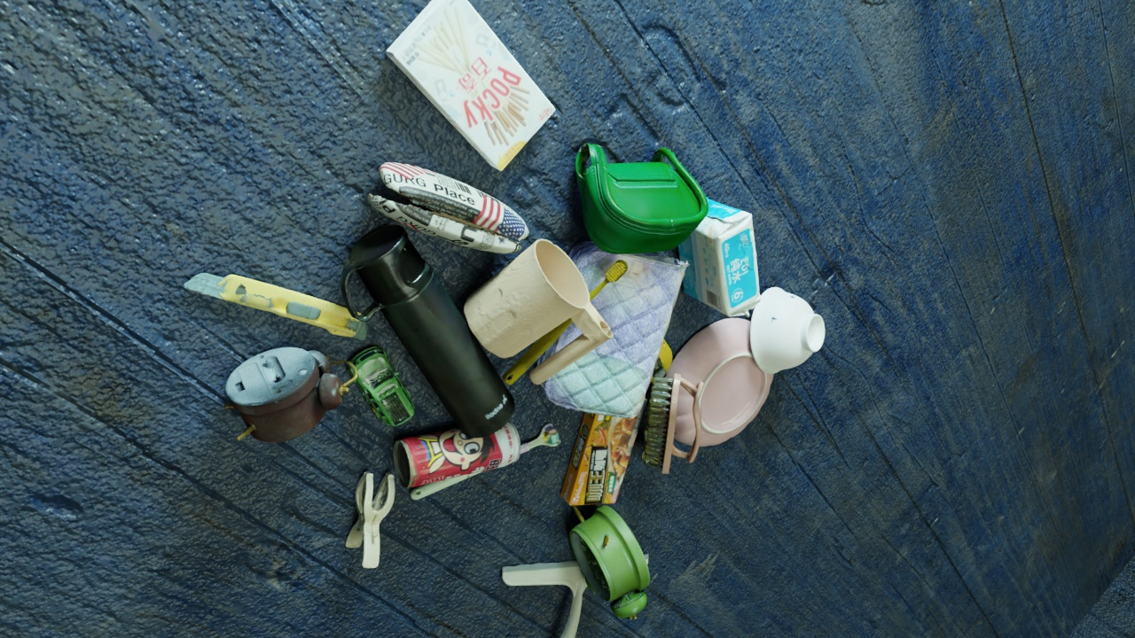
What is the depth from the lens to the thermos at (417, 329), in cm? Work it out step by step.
Opposite edges: (358, 240), (492, 433)
Actual size parallel to the image plane ≈ 23.9 cm
Apparent size = √((492 − 358)² + (433 − 240)²) = 235 px
Focal length ≈ 810 px
Distance = focal length × actual size / apparent size = 810 × 23.9 / 235 = 82.4 cm
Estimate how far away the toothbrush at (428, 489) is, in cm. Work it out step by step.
Opposite edges: (410, 490), (558, 433)
Actual size parallel to the image plane ≈ 18.6 cm
Apparent size = √((558 − 410)² + (490 − 433)²) = 159 px
Distance = focal length × actual size / apparent size = 810 × 18.6 / 159 = 94.8 cm
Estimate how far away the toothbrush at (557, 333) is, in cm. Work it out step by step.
Opposite edges: (625, 261), (505, 382)
Actual size parallel to the image plane ≈ 18.2 cm
Apparent size = √((625 − 505)² + (382 − 261)²) = 170 px
Distance = focal length × actual size / apparent size = 810 × 18.2 / 170 = 86.7 cm
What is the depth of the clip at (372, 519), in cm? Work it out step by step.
Opposite edges: (387, 473), (369, 568)
Actual size parallel to the image plane ≈ 10.5 cm
Apparent size = √((387 − 369)² + (568 − 473)²) = 97 px
Distance = focal length × actual size / apparent size = 810 × 10.5 / 97 = 87.7 cm
